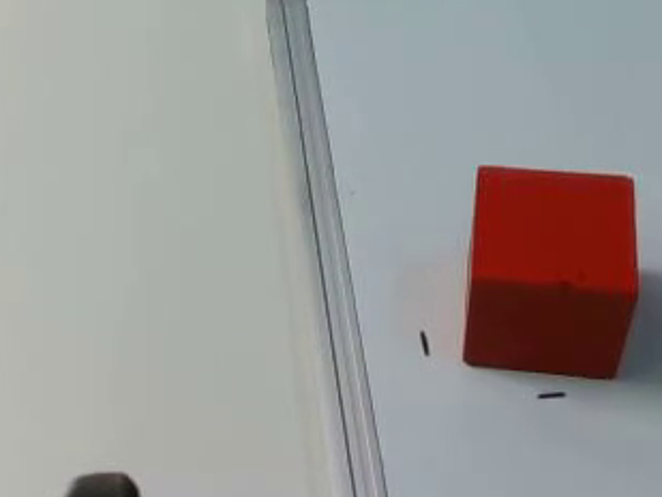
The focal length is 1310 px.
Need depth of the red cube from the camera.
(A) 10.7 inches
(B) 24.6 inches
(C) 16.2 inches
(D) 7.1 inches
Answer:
(C) 16.2 inches
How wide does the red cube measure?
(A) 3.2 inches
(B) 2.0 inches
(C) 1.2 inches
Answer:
(B) 2.0 inches
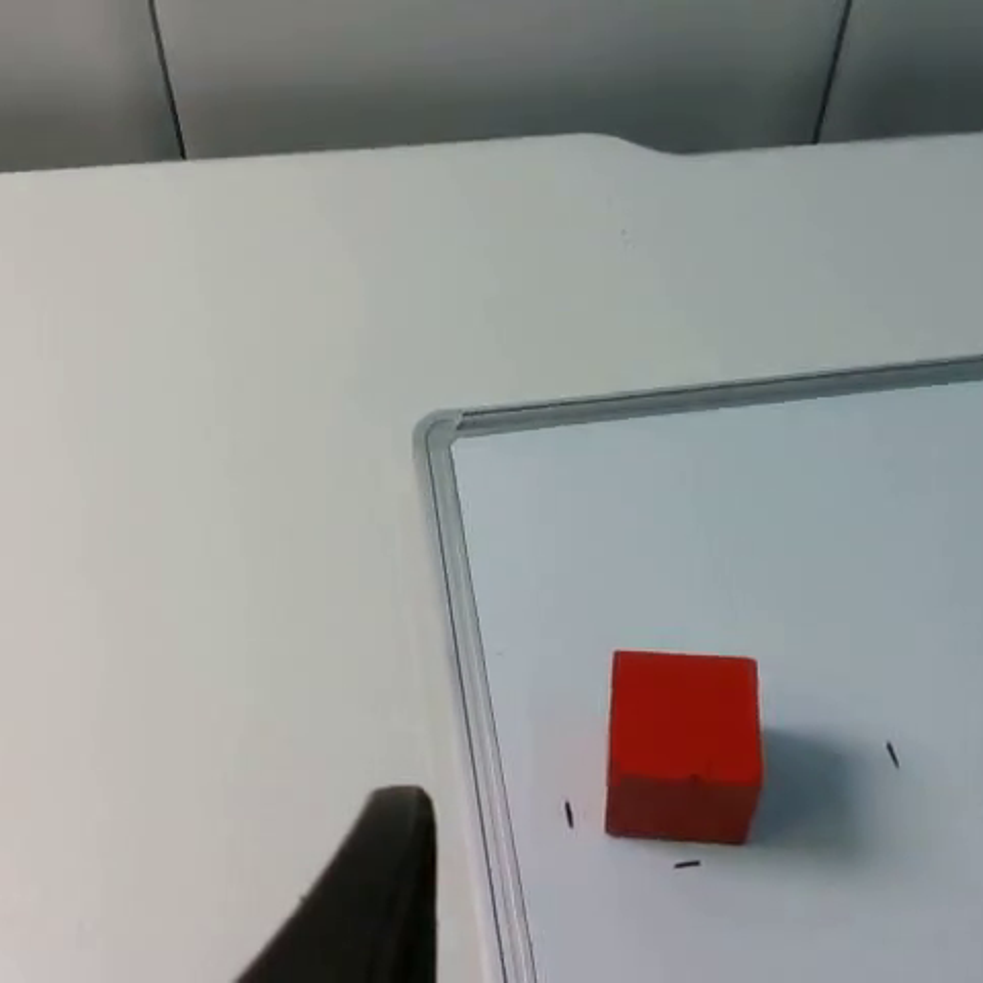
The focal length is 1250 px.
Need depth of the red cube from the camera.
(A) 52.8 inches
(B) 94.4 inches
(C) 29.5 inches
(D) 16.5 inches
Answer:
(D) 16.5 inches
